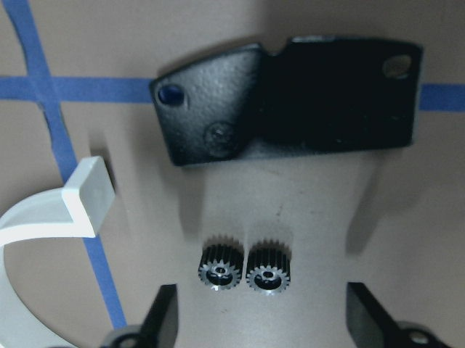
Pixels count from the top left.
(1) left or right of the gripper, the small black toothed bearing gear at pixel (220, 267)?
Solution: Left
(2) What's the z-distance of the small black toothed bearing gear at pixel (220, 267) from the camera? In centimetres, please. Roughly is fine.
Solution: ~17 cm
